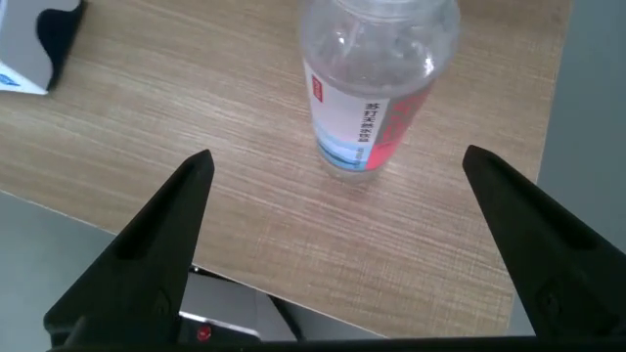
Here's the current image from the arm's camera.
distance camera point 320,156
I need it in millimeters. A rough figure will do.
Approximately 243 millimeters.
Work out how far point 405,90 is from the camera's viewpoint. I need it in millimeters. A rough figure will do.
Maybe 110 millimeters.
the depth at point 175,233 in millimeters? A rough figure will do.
94 millimeters, roughly.
